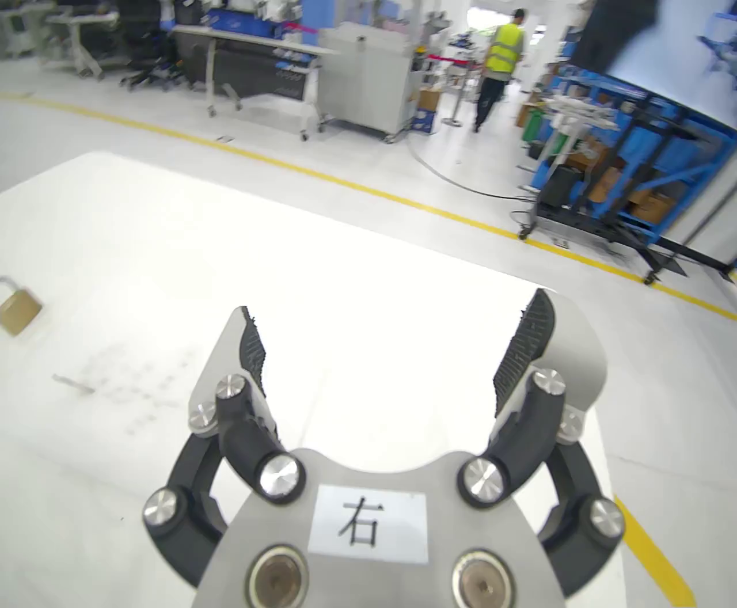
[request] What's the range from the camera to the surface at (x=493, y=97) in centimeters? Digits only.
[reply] 342.9
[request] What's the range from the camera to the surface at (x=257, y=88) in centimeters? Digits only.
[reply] 268.6
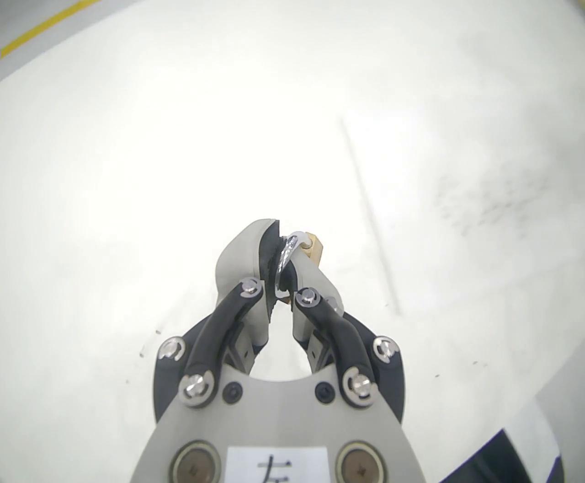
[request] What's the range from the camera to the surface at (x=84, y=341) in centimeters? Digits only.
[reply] 18.1
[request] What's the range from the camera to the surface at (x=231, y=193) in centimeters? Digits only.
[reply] 20.2
